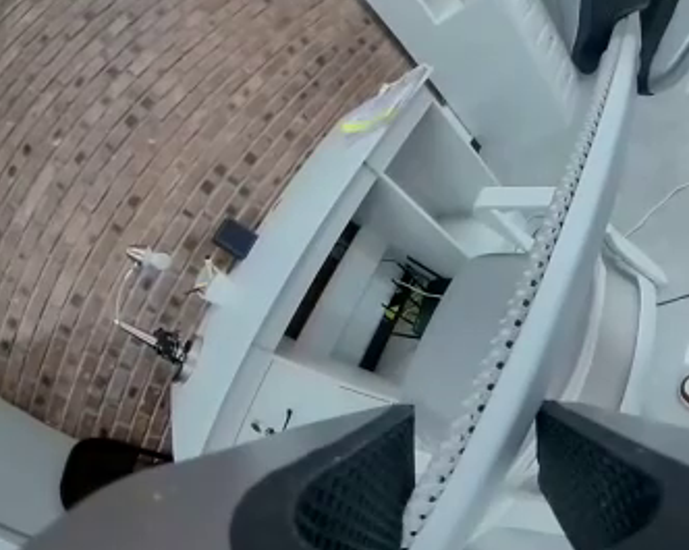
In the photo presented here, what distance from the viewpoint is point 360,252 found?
1.299 meters

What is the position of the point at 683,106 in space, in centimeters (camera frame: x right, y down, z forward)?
(128.2, -68.5, 63.5)

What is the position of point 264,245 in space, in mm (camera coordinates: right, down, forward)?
(-240, -84, 987)

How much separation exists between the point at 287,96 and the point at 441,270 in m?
0.970

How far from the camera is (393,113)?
70.9 centimetres

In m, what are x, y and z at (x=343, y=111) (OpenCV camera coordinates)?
(-0.042, -0.726, 1.338)

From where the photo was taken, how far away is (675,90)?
68.2 cm

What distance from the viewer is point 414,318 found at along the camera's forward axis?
1.359 metres

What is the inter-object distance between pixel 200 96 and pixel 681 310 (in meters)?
1.710

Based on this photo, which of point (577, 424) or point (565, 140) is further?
point (565, 140)

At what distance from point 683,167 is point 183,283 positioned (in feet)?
5.917

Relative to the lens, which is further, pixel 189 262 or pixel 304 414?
pixel 189 262

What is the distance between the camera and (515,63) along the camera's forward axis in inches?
42.00

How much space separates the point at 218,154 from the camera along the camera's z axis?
3.769ft

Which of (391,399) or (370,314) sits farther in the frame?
(370,314)

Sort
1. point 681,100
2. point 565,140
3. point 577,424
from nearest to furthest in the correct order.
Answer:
point 577,424 → point 681,100 → point 565,140

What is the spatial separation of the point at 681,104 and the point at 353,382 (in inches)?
64.52

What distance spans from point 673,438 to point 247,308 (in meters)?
0.820

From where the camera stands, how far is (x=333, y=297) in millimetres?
1268

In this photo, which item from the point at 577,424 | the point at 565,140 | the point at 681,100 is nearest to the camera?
the point at 577,424

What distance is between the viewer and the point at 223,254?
1195 mm

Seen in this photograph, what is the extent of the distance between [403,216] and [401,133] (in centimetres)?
26.6

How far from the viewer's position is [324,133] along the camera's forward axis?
1.317 metres
